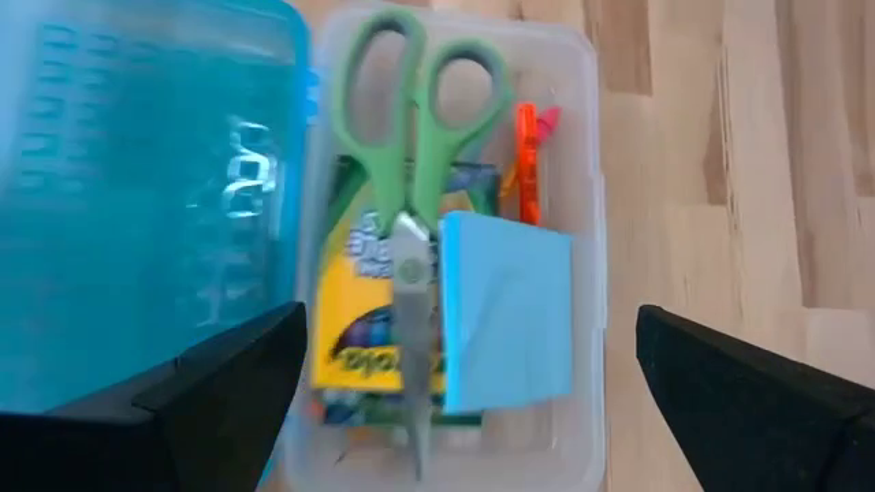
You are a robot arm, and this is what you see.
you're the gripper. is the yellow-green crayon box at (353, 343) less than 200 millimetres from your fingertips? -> Yes.
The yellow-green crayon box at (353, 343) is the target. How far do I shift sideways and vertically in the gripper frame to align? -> Left: 0.045 metres, then down: 0.039 metres.
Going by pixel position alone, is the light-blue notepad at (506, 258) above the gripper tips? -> Yes.
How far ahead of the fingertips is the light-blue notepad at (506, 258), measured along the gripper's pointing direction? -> 0.075 metres.
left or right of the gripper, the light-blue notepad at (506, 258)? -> Right.
